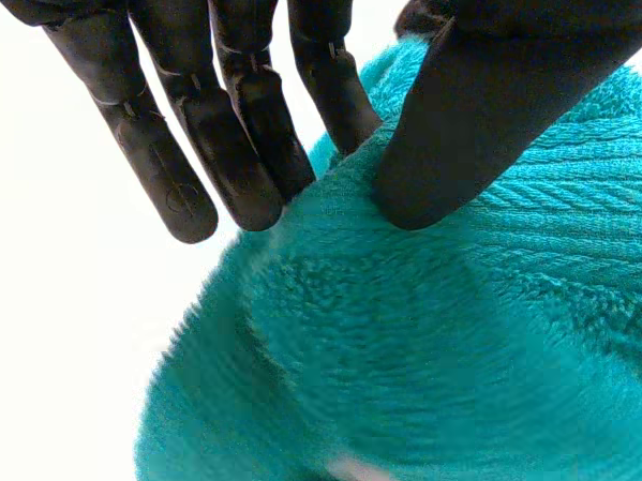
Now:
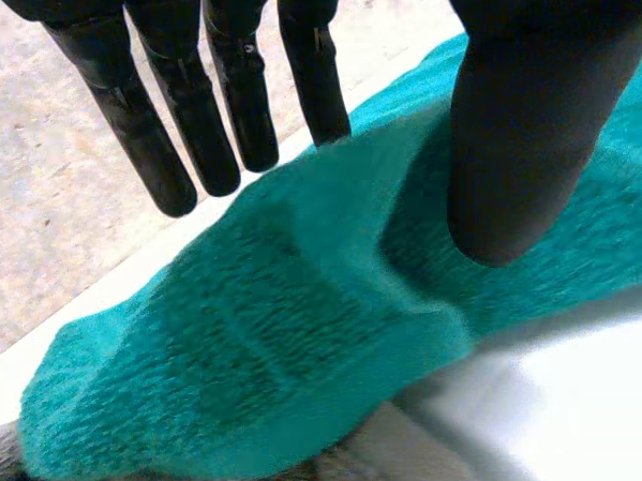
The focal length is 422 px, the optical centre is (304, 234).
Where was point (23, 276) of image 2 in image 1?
out of view
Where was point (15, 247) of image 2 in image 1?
out of view
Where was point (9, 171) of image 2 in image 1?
out of view
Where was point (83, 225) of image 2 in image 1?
out of view
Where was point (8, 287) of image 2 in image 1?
out of view
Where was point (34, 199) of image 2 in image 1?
out of view
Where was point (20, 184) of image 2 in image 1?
out of view
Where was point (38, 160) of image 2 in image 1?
out of view
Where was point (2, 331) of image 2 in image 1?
out of view
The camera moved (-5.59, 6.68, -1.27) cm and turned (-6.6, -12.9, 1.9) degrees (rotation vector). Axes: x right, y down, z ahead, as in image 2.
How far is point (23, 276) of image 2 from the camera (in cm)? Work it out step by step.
Match in image 1: out of view, so can't triangulate
Estimated depth ≈ 52.1 cm
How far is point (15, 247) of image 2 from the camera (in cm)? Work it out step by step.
Match in image 1: out of view, so can't triangulate
Estimated depth ≈ 51.4 cm
